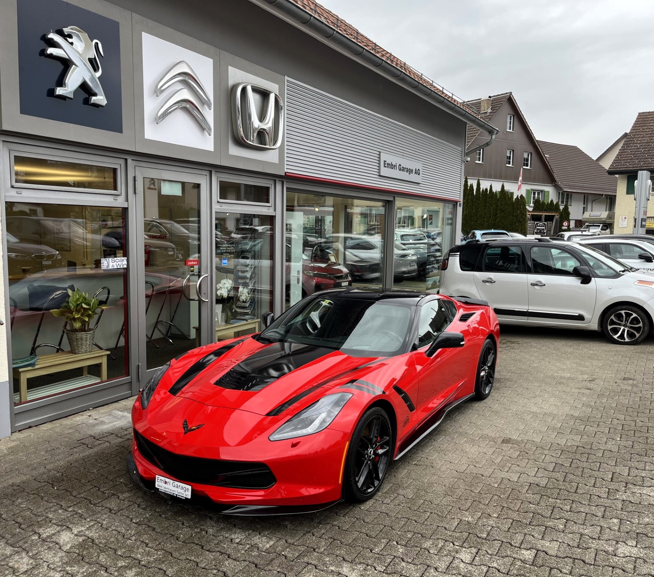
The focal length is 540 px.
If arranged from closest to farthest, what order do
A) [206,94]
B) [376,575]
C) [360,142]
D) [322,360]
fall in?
[376,575] < [322,360] < [206,94] < [360,142]

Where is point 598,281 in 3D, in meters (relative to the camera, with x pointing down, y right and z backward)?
(-0.12, 4.57, -9.06)

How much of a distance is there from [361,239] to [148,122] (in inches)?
236

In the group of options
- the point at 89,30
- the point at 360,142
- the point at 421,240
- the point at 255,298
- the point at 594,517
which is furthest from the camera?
the point at 421,240

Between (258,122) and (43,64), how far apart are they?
3024 mm

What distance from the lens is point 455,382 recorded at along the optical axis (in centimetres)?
514

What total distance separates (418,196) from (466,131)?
11.6 ft

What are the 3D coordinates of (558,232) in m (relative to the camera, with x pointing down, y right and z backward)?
(-4.23, 17.39, -40.53)

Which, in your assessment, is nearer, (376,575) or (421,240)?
(376,575)

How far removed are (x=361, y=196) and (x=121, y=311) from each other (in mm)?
6007

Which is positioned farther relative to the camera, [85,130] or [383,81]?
[383,81]

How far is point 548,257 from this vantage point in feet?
31.3

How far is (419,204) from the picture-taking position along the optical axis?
1301 cm

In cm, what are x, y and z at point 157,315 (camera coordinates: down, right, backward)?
(33, -206, -657)

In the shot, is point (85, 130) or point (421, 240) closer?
point (85, 130)

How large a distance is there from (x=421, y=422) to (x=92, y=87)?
14.3 ft

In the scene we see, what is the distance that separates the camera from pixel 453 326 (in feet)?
17.7

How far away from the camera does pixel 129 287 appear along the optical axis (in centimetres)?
593

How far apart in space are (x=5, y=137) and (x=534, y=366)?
6.78 m

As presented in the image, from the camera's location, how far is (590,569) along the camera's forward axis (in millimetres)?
2900

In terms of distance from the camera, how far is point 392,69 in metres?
9.60

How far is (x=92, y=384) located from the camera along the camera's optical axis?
5.66 m

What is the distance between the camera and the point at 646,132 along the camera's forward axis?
32.2 meters
